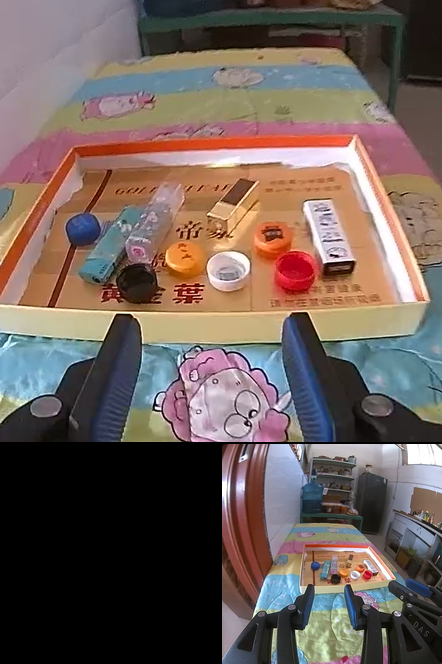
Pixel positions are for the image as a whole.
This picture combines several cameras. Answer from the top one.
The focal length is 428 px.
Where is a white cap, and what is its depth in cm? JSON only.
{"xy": [228, 271], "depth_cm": 30.6}
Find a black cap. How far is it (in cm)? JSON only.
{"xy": [138, 283], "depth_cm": 29.8}
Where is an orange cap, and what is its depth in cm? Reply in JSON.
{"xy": [185, 259], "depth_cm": 31.1}
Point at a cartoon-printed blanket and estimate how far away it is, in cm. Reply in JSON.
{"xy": [241, 431], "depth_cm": 21.3}
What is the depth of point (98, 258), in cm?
31.6
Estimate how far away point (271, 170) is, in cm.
42.5
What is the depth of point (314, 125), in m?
0.51
